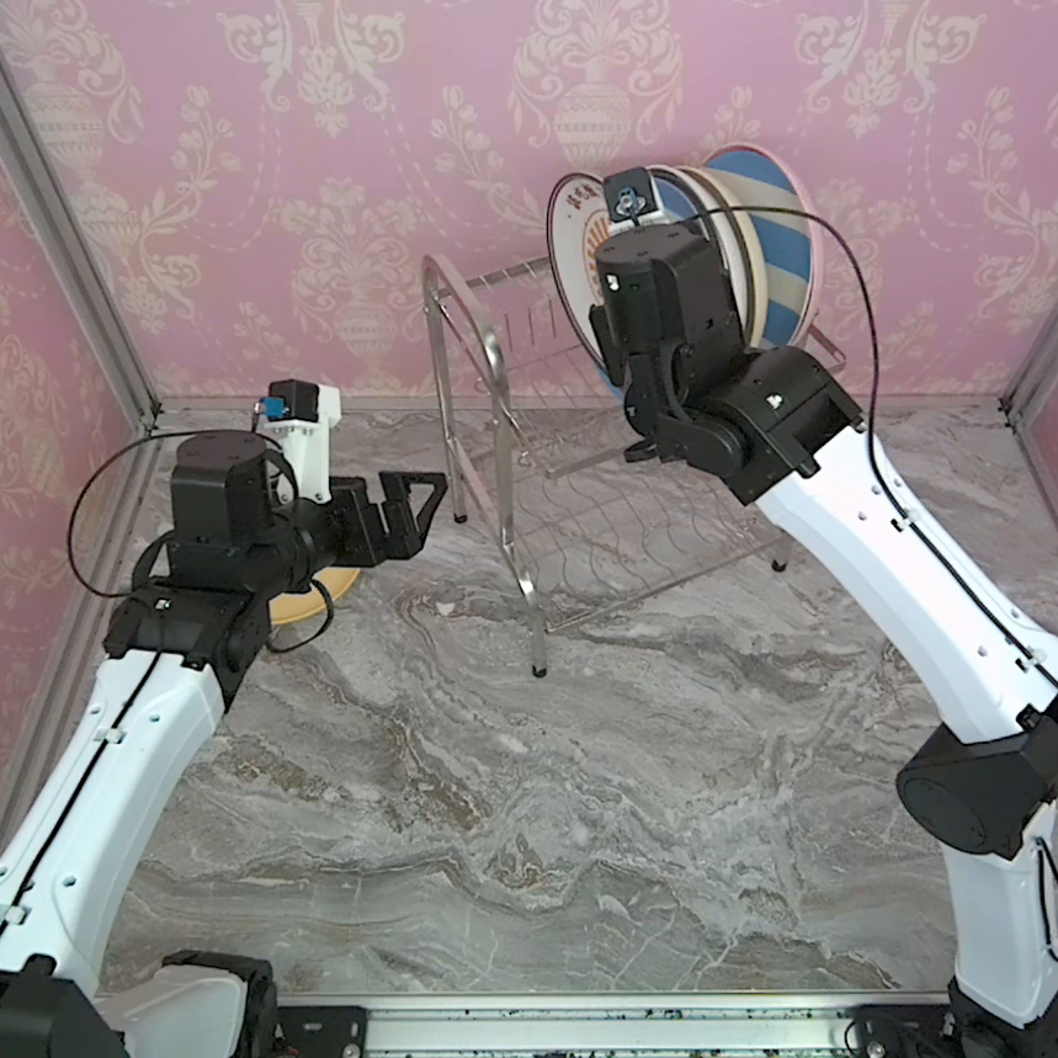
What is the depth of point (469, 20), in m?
0.884
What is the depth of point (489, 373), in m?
0.732
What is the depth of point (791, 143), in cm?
98.1
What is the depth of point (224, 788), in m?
0.905
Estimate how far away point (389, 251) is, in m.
1.090
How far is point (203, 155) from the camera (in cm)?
100.1
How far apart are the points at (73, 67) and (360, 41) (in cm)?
29.4
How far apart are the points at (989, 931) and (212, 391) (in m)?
1.091
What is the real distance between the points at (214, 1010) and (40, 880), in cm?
25.3
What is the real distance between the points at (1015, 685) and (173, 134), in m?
0.945
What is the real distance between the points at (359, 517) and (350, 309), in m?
0.544
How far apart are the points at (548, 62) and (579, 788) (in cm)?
72.3
